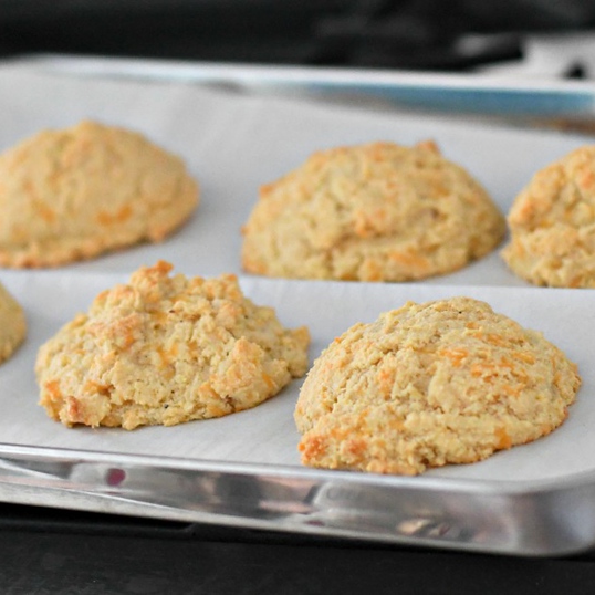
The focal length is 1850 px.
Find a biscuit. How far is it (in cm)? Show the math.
Pixel: (430, 390)
Opposite edges: (294, 415), (573, 365)
Apparent size = sqrt((573 - 294)^2 + (415 - 365)^2) = 283 px
True size: about 7.5 cm
Distance from the camera = focal length * true size / apparent size = 1850 * 7.5 / 283 = 49.0 cm
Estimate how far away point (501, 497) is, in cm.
42.0
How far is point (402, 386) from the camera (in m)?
0.493
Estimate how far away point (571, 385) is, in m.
0.498
